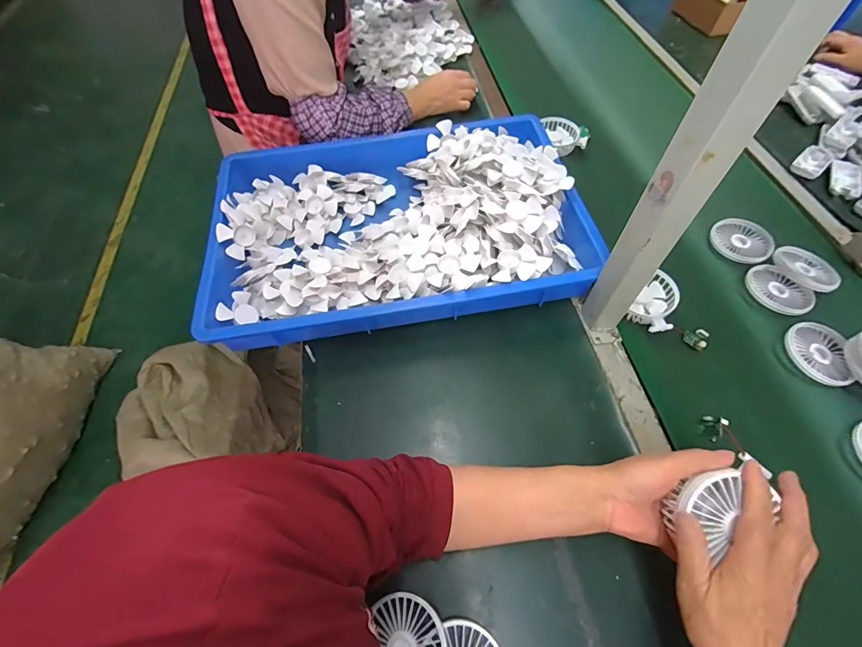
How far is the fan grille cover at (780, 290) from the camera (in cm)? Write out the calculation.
Edges: (747, 270), (809, 311)
Actual size ~ 10.9 cm
Size in pixels = sqrt((809 - 747)**2 + (311 - 270)**2) = 74 px
Focal length ~ 380 px
Distance from the camera = focal length * actual size / size in pixels = 380 * 10.9 / 74 = 56.0 cm
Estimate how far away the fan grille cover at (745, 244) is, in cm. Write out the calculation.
Edges: (710, 230), (773, 251)
Actual size ~ 10.6 cm
Size in pixels = sqrt((773 - 710)**2 + (251 - 230)**2) = 66 px
Distance from the camera = focal length * actual size / size in pixels = 380 * 10.6 / 66 = 61.0 cm
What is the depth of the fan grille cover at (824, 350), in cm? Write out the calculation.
Edges: (783, 342), (845, 342)
Actual size ~ 8.2 cm
Size in pixels = 845 - 783 = 62 px
Distance from the camera = focal length * actual size / size in pixels = 380 * 8.2 / 62 = 50.3 cm
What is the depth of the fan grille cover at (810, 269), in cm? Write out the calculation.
Edges: (773, 252), (839, 285)
Actual size ~ 11.1 cm
Size in pixels = sqrt((839 - 773)**2 + (285 - 252)**2) = 74 px
Distance from the camera = focal length * actual size / size in pixels = 380 * 11.1 / 74 = 57.0 cm
